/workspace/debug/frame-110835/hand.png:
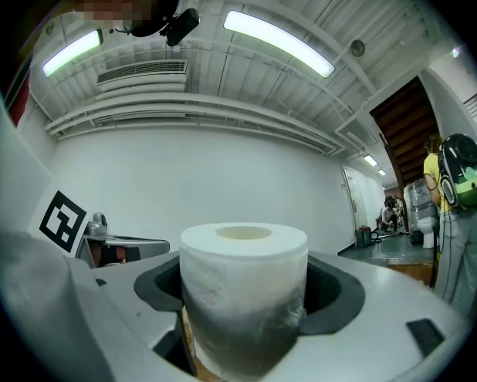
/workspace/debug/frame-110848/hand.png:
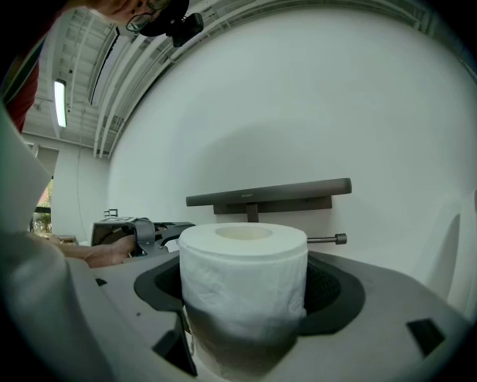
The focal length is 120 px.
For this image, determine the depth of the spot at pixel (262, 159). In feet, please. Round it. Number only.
1
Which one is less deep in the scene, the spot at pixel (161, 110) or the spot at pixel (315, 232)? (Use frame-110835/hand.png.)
spot at pixel (161, 110)
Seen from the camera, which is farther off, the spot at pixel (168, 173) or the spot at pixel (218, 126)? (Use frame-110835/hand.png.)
spot at pixel (218, 126)
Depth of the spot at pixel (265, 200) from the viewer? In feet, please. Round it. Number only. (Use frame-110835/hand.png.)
5
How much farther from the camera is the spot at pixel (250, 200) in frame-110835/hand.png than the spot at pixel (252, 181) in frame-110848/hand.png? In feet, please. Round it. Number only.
4
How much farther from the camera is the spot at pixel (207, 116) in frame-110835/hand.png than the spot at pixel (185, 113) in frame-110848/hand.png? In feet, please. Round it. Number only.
4
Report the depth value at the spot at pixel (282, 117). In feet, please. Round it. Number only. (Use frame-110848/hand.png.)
1
